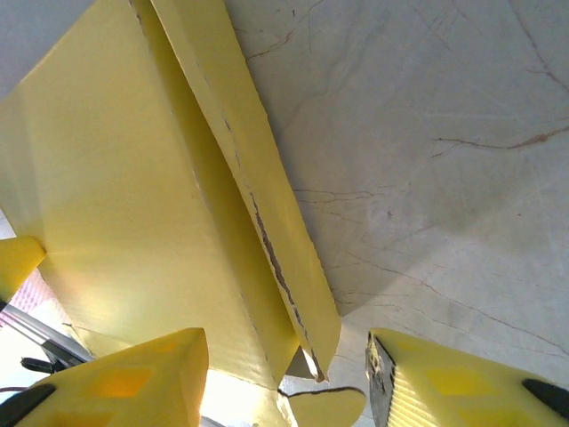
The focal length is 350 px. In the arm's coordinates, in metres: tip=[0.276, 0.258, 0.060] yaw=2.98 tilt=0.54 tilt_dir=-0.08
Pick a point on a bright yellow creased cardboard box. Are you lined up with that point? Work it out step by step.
Bright yellow creased cardboard box: pixel (143, 173)
Spot straight below the gripper: (353, 252)
Gap right in the image ≈ -0.071 m
Gap up in the image ≈ 0.029 m
Image right, in the arm's axes = (cos(yaw), sin(yaw)) = (cos(2.98), sin(2.98)) = (-0.987, 0.161)
Image up, in the arm's axes = (-sin(yaw), cos(yaw)) = (-0.161, -0.987)
Move = gap right × image right + gap up × image up = -0.071 × (-0.987, 0.161) + 0.029 × (-0.161, -0.987) = (0.065, -0.040) m
Goal = tip + move = (0.276, 0.258) + (0.065, -0.040) = (0.341, 0.218) m
Distance to move = √(0.065² + (-0.040)²) = 0.076 m
Lined up (within 0.02 m)? 0.076 ≥ 0.02, so no
